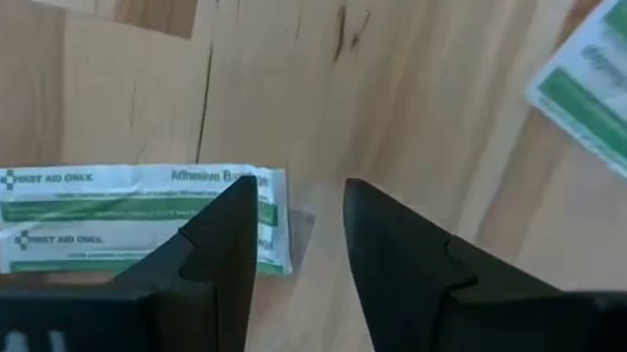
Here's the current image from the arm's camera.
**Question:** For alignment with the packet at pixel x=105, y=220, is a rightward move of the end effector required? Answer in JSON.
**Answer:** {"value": false}

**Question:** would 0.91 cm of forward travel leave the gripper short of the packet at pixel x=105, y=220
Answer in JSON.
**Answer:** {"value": true}

